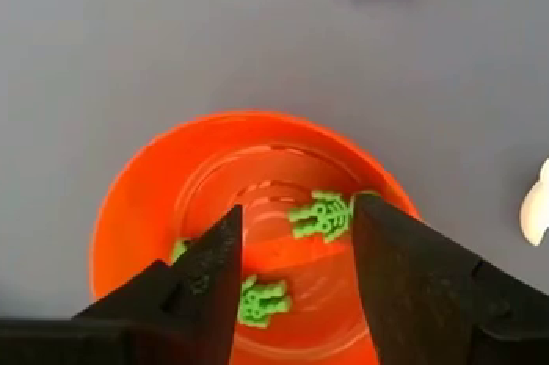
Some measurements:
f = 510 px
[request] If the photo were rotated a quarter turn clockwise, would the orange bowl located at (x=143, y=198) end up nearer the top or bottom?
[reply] top
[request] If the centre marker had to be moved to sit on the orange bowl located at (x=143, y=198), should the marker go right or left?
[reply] left
